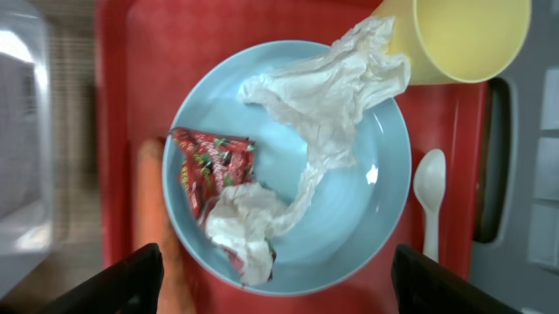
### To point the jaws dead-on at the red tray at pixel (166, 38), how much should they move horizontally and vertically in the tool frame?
left: 7.8 cm, up: 6.0 cm

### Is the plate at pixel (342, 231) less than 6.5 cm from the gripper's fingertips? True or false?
false

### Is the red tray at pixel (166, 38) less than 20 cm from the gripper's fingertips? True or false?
true

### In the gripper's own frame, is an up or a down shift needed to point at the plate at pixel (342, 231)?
down

